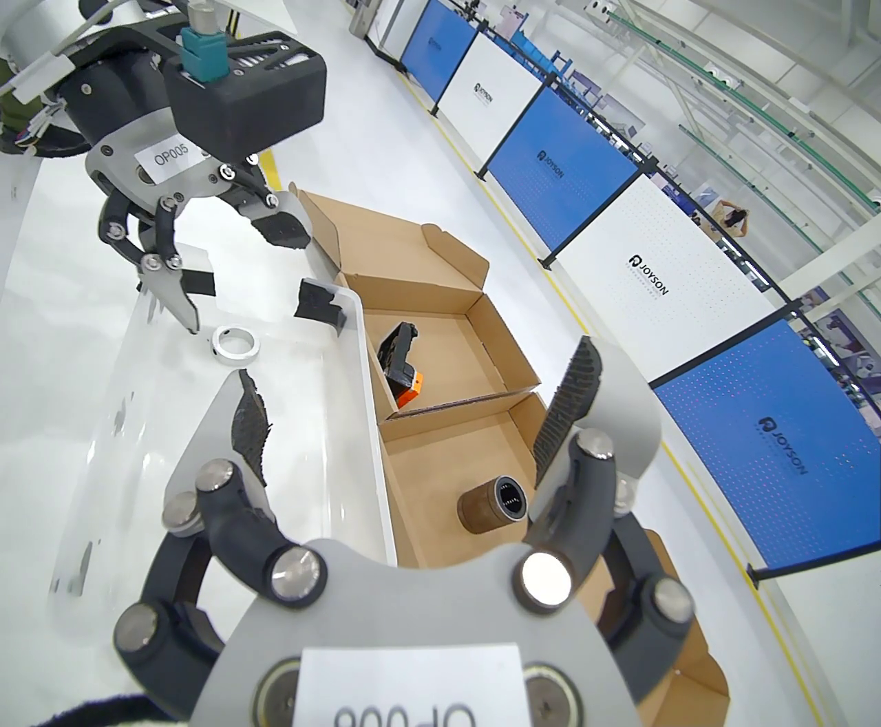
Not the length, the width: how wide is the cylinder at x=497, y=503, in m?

0.048 m

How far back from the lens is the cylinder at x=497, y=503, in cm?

36.1 cm

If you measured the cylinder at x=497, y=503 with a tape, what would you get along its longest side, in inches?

3.3 in

